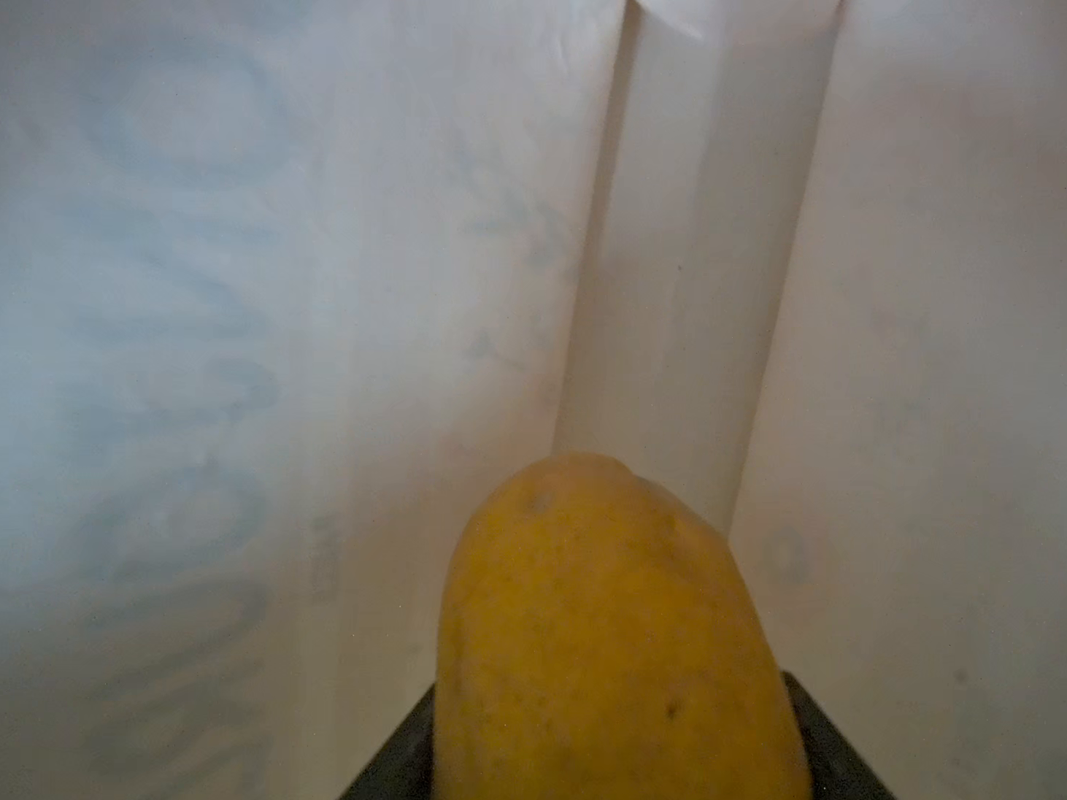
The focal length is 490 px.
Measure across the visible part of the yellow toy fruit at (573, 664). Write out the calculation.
Actual size ≈ 5.3 cm
Endpoints: (438, 664), (776, 664)
Apparent size = 776 - 438 = 338 px
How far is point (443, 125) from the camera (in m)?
0.082
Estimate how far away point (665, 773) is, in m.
0.062
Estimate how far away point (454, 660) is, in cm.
7.4
